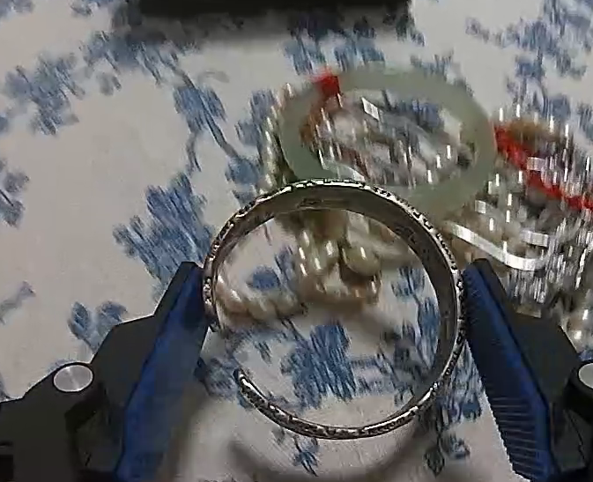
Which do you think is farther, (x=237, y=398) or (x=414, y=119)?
(x=414, y=119)

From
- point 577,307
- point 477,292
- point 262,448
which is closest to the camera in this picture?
point 477,292

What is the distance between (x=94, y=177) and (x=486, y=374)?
13.4cm

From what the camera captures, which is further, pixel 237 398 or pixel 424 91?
pixel 424 91

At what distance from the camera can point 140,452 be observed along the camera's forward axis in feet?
0.251

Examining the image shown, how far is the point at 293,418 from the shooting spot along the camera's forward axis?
0.123 meters

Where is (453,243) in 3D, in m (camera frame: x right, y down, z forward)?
(0.048, 0.002, 0.164)

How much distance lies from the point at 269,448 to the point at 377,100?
5.25 inches

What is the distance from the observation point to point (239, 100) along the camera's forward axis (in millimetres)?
196

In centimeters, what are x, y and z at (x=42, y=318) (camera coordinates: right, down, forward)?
(-7.2, 2.5, 14.3)

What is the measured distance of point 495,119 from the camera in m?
0.193

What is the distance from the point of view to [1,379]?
0.431 ft

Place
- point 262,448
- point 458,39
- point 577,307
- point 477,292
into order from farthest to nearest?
point 458,39, point 577,307, point 262,448, point 477,292

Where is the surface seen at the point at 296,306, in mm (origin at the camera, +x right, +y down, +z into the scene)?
(0, 18, 153)

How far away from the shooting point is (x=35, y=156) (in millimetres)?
173

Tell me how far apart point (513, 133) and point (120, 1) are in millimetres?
183

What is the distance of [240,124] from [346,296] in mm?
75

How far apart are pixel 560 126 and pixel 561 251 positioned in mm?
65

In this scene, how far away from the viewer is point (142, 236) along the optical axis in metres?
0.161

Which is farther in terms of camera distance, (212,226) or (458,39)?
(458,39)

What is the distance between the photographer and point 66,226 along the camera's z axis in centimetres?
16.0

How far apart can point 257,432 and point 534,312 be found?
8.7 cm

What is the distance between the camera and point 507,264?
0.162m
